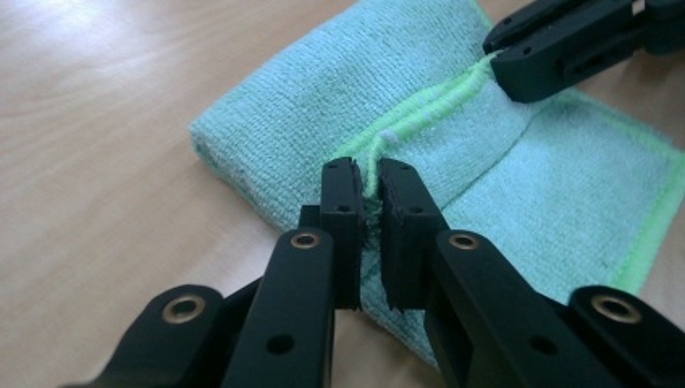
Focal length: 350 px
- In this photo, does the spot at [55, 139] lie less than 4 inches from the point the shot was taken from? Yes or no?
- no
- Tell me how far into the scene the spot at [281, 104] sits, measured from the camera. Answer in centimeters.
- Roughly 10.4 centimeters from the viewpoint.
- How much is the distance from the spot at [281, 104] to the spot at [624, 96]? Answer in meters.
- I'd say 0.150 meters.
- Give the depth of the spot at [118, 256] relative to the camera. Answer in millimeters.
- It's about 113 millimeters away.
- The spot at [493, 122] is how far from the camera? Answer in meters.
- It's 0.118 meters away.
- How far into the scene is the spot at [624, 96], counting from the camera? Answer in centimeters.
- 15.1 centimeters or so.
